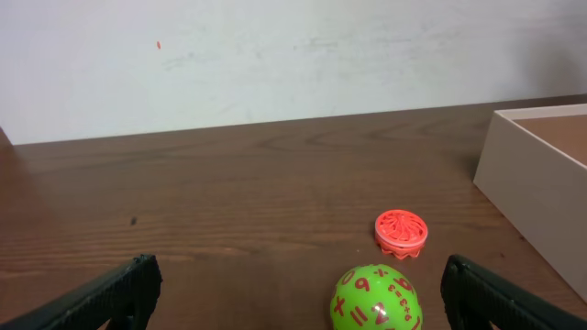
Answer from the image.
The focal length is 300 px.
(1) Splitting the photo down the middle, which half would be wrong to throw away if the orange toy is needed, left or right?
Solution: right
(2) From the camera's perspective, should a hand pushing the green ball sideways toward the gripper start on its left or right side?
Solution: right
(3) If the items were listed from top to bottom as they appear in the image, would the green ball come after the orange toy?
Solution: yes
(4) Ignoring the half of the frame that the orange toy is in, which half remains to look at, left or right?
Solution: left
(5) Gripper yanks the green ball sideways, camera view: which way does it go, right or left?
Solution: left
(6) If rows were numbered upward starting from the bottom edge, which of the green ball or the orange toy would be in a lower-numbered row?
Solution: the green ball
